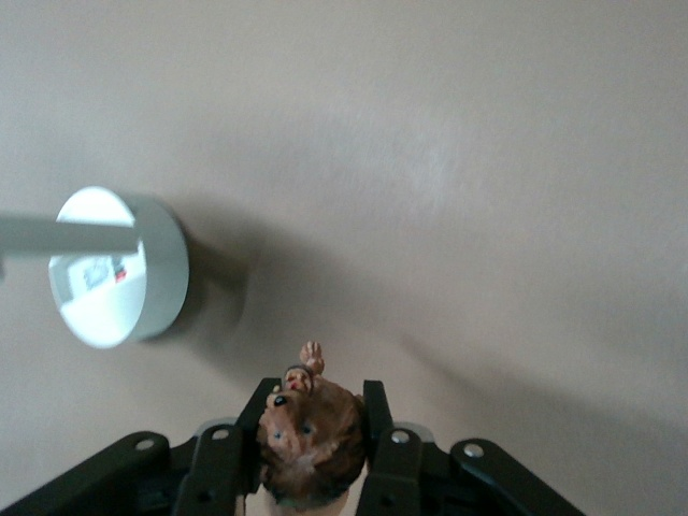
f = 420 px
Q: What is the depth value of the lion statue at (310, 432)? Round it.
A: It's roughly 11 cm from the lens.
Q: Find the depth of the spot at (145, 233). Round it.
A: 28 cm.
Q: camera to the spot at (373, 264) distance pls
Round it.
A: Around 24 cm.
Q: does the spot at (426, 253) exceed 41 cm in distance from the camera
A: No.
